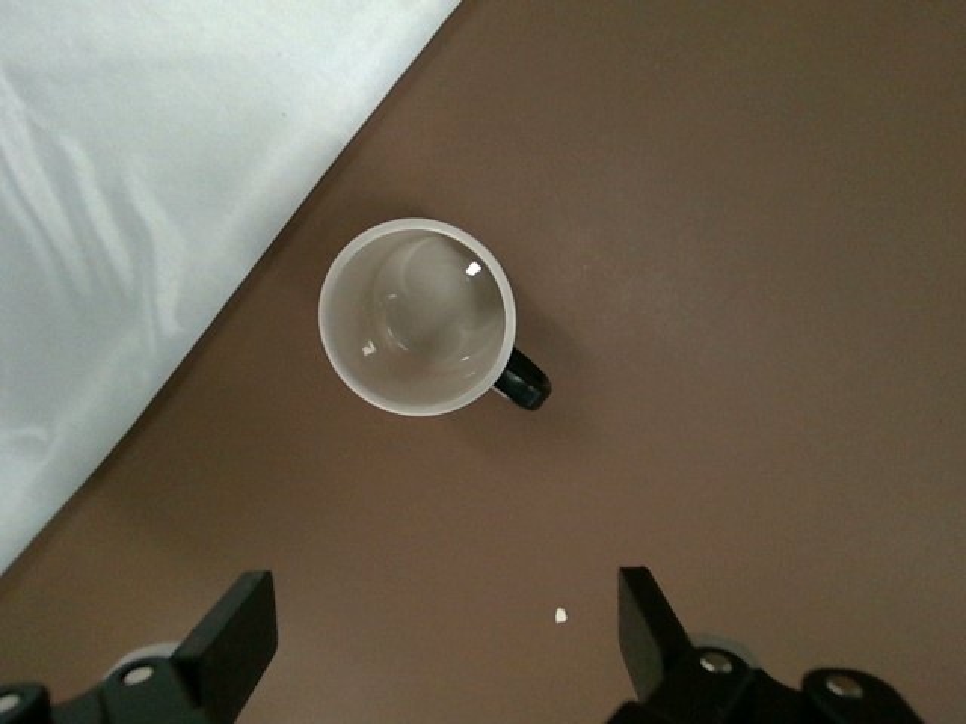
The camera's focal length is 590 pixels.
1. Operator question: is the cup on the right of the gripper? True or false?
false
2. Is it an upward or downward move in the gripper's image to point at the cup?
up
